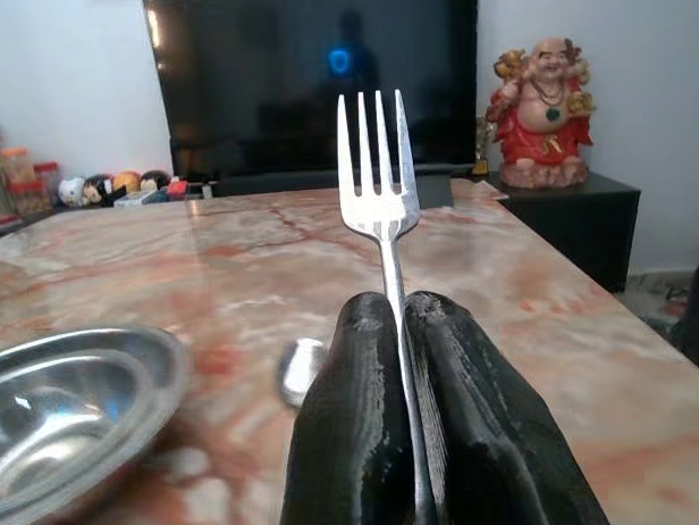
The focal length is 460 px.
Of the silver metal fork at (382, 213) and point (630, 325), the camera is farther from point (630, 325).
Out of point (556, 355) and point (134, 198), closest to the camera is point (556, 355).
Of the two, point (563, 324) and point (599, 459), the farther is point (563, 324).
